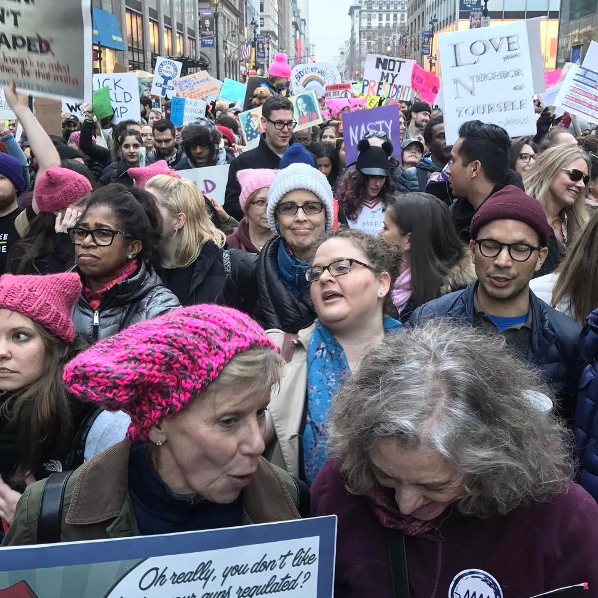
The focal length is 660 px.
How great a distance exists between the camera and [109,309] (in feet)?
9.52

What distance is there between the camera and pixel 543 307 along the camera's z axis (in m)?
2.71

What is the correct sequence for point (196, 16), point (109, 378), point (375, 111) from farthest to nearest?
point (196, 16)
point (375, 111)
point (109, 378)

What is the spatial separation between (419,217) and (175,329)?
226 cm

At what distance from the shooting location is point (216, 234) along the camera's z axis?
4.09 m

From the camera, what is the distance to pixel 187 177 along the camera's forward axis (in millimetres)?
6000

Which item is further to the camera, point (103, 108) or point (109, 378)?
point (103, 108)

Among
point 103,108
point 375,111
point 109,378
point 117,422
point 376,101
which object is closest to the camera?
point 109,378

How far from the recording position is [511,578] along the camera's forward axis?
152cm

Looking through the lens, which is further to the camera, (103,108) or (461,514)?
(103,108)

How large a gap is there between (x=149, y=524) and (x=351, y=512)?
50 cm

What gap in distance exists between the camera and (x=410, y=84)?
451 inches

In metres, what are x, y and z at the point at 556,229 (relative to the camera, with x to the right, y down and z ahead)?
(1.74, -0.47, 4.42)

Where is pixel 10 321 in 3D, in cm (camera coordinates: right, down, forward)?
(-99, 8, 228)

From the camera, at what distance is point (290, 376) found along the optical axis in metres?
2.34

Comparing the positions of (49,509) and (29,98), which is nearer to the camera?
(49,509)

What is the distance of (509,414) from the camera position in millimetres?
1522

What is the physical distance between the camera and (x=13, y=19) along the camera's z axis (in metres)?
2.91

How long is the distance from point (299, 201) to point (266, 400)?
1.79 metres

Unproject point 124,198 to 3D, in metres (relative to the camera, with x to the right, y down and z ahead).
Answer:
(-0.81, -0.47, 3.07)

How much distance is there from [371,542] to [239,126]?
11432 millimetres

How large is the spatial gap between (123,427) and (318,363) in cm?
70

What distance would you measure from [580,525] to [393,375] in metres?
0.54
